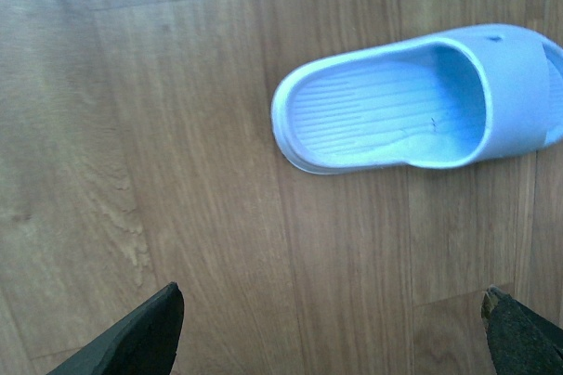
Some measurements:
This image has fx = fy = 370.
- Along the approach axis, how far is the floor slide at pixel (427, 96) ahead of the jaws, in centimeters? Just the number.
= 21.0
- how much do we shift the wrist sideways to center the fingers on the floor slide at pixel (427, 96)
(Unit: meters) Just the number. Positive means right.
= 0.090
